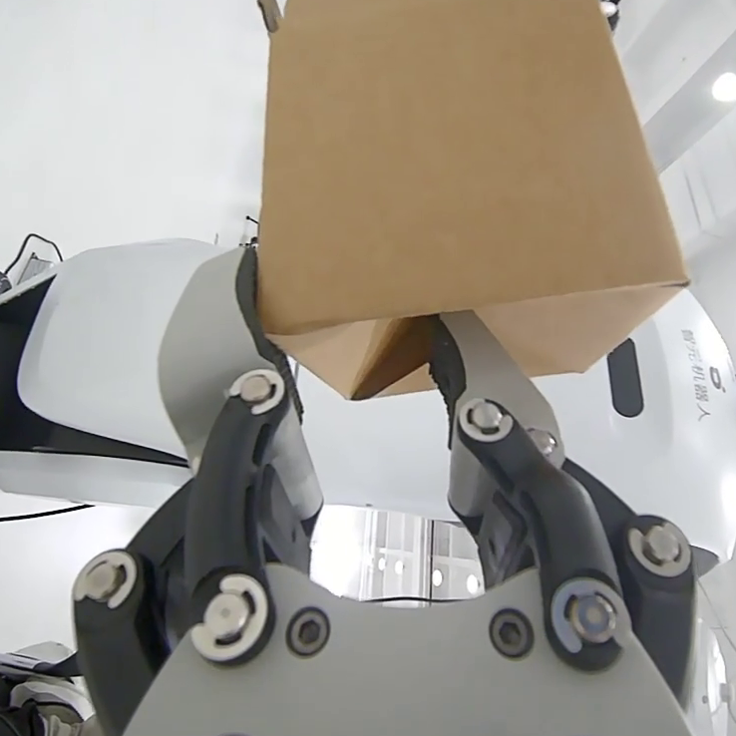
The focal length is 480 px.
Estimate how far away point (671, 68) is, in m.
5.365
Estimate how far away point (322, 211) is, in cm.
10.2
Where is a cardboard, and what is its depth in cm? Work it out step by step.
Pixel: (455, 151)
Endpoints: (263, 184), (642, 137)
Size in the image = √((642 - 263)² + (184 - 137)²) = 382 px
Physical size ≈ 8.2 cm
Distance = focal length × physical size / size in the image = 480 × 8.2 / 382 = 10.3 cm
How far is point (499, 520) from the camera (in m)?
0.083
